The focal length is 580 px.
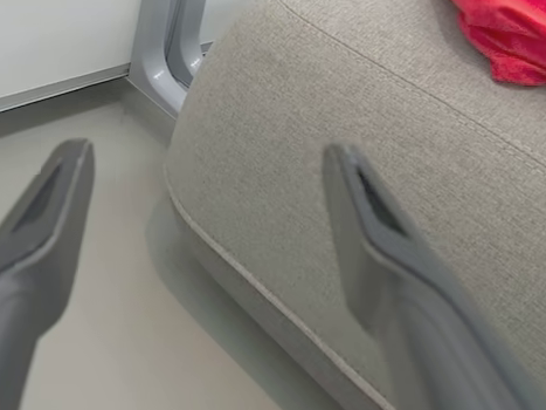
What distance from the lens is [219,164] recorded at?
0.47 m

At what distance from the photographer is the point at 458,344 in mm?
72

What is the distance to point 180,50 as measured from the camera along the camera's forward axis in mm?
760

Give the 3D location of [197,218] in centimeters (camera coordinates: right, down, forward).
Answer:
(-6.8, 1.2, 51.5)

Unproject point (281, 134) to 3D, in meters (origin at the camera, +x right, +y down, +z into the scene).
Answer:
(0.006, -0.052, 0.424)

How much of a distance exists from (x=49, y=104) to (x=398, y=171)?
1.748 ft

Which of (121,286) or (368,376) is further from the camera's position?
(121,286)

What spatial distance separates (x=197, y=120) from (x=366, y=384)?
0.807ft

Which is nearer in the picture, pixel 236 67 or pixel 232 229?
pixel 236 67

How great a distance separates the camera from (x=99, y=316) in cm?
55.4

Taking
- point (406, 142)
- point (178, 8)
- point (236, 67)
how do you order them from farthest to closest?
point (178, 8) > point (236, 67) > point (406, 142)

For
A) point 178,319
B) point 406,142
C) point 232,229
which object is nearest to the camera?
point 406,142

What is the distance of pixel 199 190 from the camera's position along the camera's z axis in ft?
1.64

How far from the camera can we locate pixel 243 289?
0.52 meters

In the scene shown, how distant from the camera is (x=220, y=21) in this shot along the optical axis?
0.83 metres

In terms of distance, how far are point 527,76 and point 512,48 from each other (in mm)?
20

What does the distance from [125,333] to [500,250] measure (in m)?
0.35

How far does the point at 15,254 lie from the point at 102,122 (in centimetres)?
70.7

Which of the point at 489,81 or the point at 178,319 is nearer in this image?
the point at 489,81

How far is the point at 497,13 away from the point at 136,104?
0.55 metres

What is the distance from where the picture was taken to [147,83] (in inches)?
28.43

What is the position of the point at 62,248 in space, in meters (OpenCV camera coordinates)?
(-0.032, 0.007, 0.085)

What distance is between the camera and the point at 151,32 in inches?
27.72
